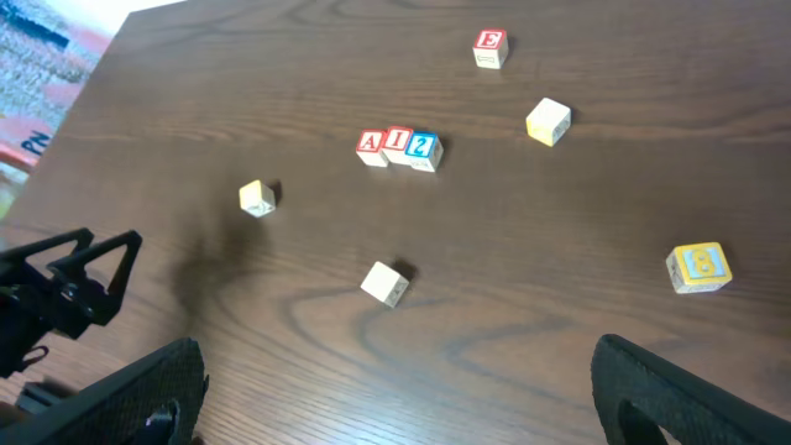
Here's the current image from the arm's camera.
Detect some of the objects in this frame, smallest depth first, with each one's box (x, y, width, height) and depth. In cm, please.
1. yellow number block: [666, 242, 67, 52]; 29.5 cm
2. white wooden block: [361, 262, 48, 46]; 38.3 cm
3. white wooden block: [527, 98, 44, 49]; 38.8 cm
4. white wooden block: [407, 132, 37, 40]; 42.6 cm
5. white wooden block: [383, 126, 31, 40]; 44.4 cm
6. white wooden block: [473, 30, 36, 39]; 44.8 cm
7. white wooden block: [356, 130, 33, 37]; 45.4 cm
8. white wooden block: [240, 180, 36, 38]; 48.6 cm

